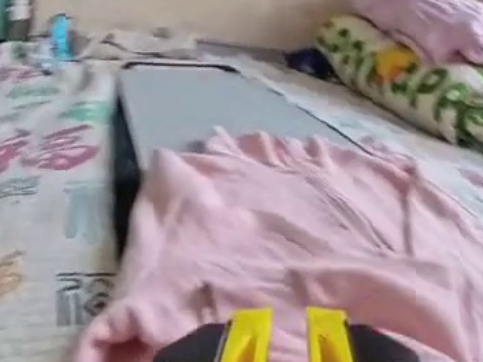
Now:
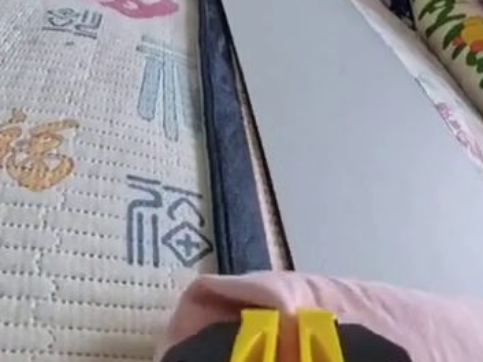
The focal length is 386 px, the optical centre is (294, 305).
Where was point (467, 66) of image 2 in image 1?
[393, 94]
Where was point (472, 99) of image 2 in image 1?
[411, 121]
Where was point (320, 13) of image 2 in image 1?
[228, 107]
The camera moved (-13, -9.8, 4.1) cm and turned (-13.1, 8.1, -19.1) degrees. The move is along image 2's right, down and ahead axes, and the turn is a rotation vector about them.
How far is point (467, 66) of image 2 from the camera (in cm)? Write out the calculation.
Match in image 1: (393, 94)
Lens distortion: too large to triangulate
Depth: about 122.0 cm
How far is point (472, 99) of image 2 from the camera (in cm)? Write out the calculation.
Match in image 1: (411, 121)
Lens distortion: too large to triangulate
Depth: about 123.9 cm
